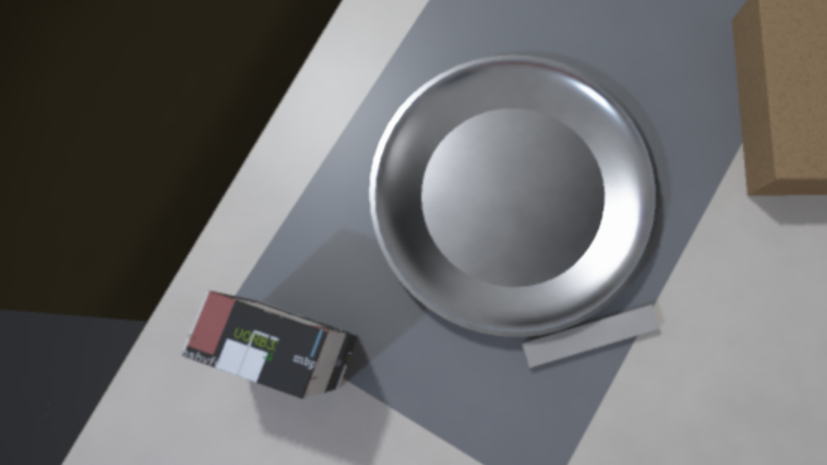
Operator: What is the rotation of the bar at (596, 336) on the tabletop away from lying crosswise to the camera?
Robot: about 15°
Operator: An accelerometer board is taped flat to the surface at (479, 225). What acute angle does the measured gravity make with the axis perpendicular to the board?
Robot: about 0°
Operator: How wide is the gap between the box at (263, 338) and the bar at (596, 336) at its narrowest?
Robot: about 121 millimetres
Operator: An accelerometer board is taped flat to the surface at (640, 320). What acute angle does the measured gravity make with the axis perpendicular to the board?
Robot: about 0°
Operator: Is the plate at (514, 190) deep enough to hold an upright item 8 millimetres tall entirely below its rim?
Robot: yes
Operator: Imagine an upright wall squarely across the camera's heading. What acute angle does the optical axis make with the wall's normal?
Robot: about 78°
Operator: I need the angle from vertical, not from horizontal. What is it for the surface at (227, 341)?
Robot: about 90°
